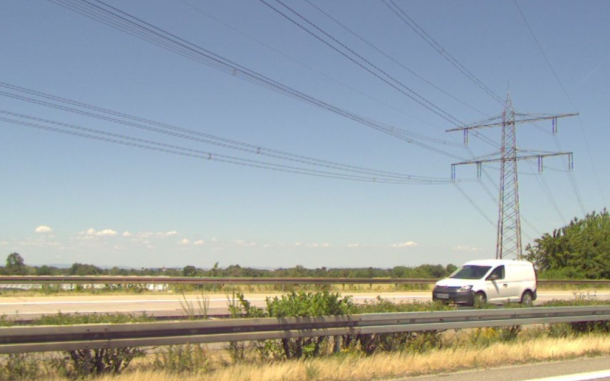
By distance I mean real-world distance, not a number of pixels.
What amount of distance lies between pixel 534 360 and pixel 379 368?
2647 mm

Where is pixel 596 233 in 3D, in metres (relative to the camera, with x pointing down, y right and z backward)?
(3.79, 25.32, -55.35)

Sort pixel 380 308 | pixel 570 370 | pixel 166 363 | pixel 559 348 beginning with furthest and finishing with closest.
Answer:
1. pixel 559 348
2. pixel 380 308
3. pixel 570 370
4. pixel 166 363

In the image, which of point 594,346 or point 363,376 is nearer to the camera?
point 363,376

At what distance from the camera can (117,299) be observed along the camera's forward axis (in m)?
20.3

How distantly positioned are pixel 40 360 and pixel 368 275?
28217 mm

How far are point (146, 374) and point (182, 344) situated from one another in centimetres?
121

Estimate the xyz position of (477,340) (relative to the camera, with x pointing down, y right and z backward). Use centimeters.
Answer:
(250, 295, -1049)

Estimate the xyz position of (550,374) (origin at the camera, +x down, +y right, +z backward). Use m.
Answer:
(2.41, 3.30, -8.31)

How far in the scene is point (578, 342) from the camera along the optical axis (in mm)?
11376

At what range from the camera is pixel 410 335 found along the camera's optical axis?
9.99 meters

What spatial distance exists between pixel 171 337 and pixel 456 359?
464cm

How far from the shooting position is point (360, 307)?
9.49 m

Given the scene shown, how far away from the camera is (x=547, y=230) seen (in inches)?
2150

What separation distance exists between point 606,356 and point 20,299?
17235mm

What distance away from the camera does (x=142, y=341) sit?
7247mm

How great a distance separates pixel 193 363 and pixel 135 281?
2464 centimetres

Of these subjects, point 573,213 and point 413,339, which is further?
point 573,213

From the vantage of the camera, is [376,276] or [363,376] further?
[376,276]

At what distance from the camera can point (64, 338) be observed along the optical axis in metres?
6.63

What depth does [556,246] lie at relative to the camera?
53831 millimetres

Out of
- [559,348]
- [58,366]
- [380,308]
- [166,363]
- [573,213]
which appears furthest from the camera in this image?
[573,213]

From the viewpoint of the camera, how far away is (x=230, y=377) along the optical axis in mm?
7152
